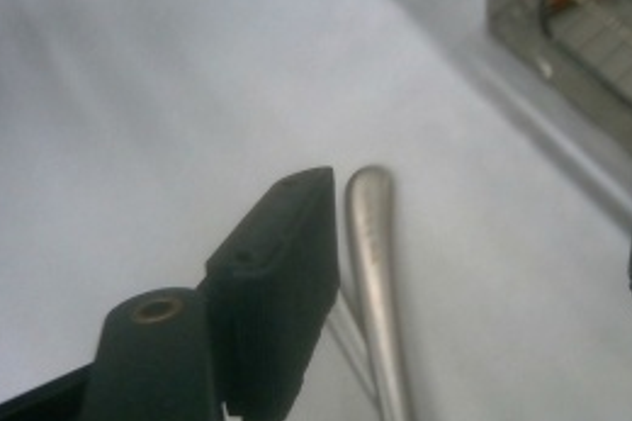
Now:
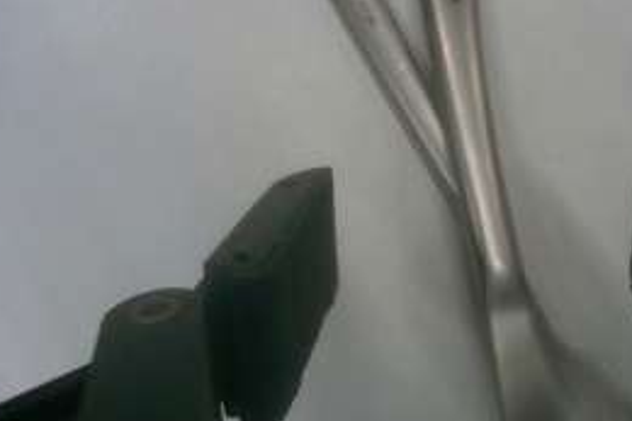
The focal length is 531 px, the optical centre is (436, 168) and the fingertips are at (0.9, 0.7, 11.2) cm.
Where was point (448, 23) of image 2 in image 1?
[372, 274]
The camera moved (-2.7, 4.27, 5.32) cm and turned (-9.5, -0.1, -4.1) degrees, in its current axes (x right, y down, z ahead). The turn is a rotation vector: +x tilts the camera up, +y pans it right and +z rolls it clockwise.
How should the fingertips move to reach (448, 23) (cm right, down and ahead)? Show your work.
In image 1: (372, 274)
Lens distortion: small
With the camera's turn undone = (372, 274) rotated by (9.5, 0.1, 4.1) degrees = (370, 180)
Parallax in y = 180 - 23 = 157 px
Pixels from centre = 180 - 168 = 12 px
Depth = (focal length · move down - pixels from centre · move ahead) / parallax = (531 · 4.27 - 12 · 5.32) / 157 = (2267.37 - 63.84) / 157 = 2203.53 / 157 = 14.0 cm
Right of the camera = (x - centre x) · depth / focal length = (448 - 436) · 14.0 / 531 = 0.3 cm
Down from the camera = (y - centre y) · depth / focal length = (23 - 168) · 14.0 / 531 = -3.8 cm
Offset = (right, down, depth) - fingertips = (0.3, -3.8, 14.0) - (0.9, 0.7, 11.2) = (-0.6, -4.5, 2.8) cm
Would closing now pinch that exact spot? no
